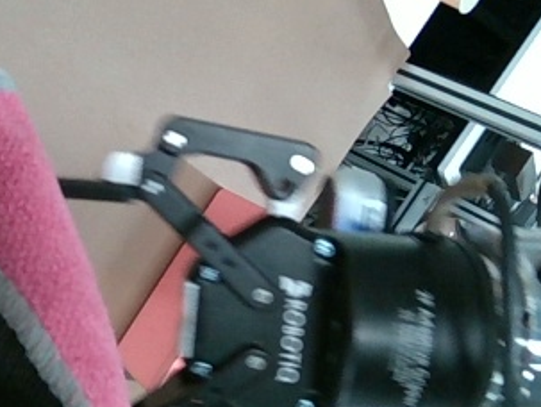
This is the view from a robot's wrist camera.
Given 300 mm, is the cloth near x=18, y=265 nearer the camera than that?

Yes.

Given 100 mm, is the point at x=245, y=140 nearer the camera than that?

No.

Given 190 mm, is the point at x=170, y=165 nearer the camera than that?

No.

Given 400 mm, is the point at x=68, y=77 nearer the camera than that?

No.

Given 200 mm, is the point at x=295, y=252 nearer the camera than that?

No.

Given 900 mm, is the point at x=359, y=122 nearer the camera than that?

No.

